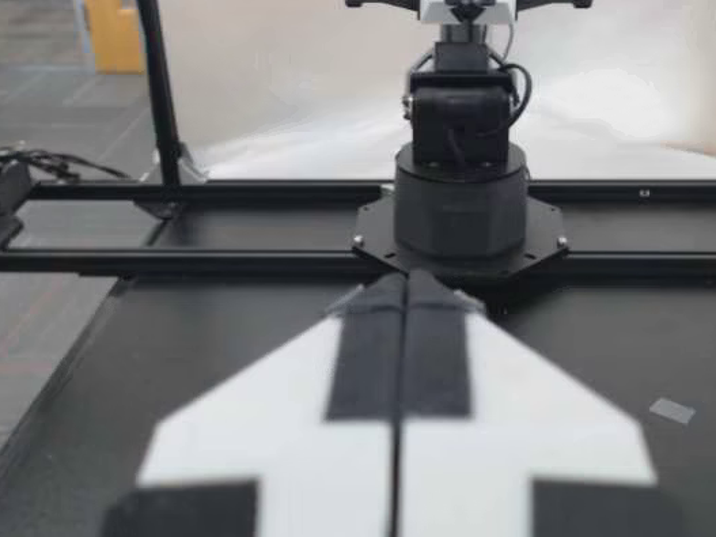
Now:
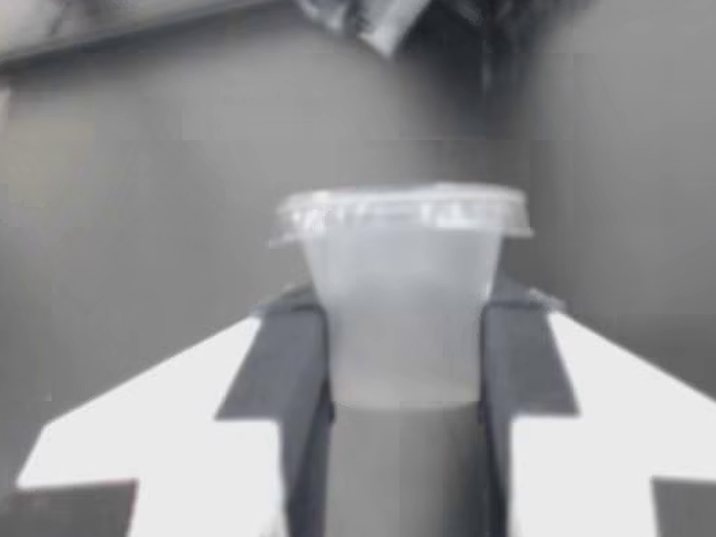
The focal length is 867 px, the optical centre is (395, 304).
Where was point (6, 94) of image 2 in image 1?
[115, 279]
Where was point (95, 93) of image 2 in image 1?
[187, 292]
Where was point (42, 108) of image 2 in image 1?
[145, 296]
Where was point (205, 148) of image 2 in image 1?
[270, 350]
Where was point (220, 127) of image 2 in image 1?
[281, 336]
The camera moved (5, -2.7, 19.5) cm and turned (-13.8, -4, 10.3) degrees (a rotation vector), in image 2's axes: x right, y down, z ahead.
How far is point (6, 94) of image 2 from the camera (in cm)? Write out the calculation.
Match in image 1: (115, 279)
Lens distortion: small
Without the rotation = (115, 279) rotated by (13.8, 4, -10.3) degrees = (154, 115)
Shift in x = 154 - 6 = 148 px
Pixels from centre = 154 - 395 = -241 px
Depth = (focal length * move right - pixels from centre * move ahead) / shift = (867 * 5 - (-241) * 19.5) / 148 = (4335 - (-4699.5)) / 148 = 9034.5 / 148 = 61.0 cm
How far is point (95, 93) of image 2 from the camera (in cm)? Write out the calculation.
Match in image 1: (187, 292)
Lens distortion: small
Without the rotation = (187, 292) rotated by (13.8, 4, -10.3) degrees = (227, 114)
Shift in x = 227 - 95 = 132 px
Pixels from centre = 227 - 395 = -168 px
Depth = (focal length * move right - pixels from centre * move ahead) / shift = (867 * 5 - (-168) * 19.5) / 132 = (4335 - (-3276)) / 132 = 7611 / 132 = 57.7 cm
